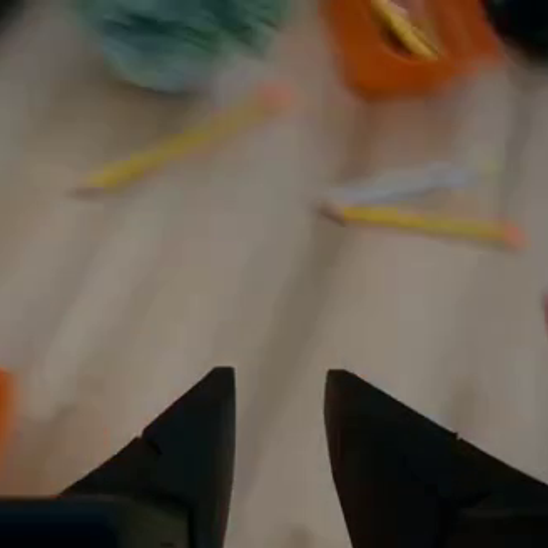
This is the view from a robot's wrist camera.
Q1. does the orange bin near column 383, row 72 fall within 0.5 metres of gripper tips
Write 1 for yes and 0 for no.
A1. 1

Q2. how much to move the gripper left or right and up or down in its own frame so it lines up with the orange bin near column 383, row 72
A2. right 0.098 metres / up 0.083 metres

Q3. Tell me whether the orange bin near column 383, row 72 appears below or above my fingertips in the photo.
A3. above

